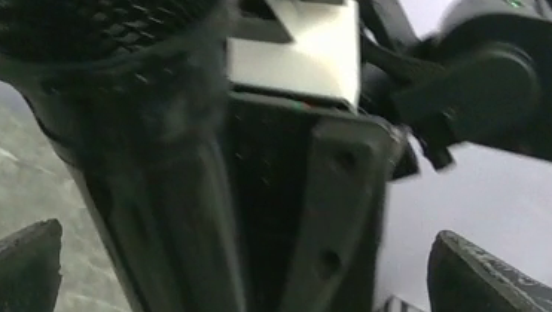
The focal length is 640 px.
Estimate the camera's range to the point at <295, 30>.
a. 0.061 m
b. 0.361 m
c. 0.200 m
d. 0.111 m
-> c.
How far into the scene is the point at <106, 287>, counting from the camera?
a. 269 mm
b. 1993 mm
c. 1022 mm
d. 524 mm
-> d.
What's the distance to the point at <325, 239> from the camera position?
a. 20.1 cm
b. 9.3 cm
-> a.
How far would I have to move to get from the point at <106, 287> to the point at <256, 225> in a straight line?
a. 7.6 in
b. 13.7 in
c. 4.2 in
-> b.
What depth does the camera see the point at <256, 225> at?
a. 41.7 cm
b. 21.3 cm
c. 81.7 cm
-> b.
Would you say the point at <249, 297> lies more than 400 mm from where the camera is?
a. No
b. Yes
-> a.
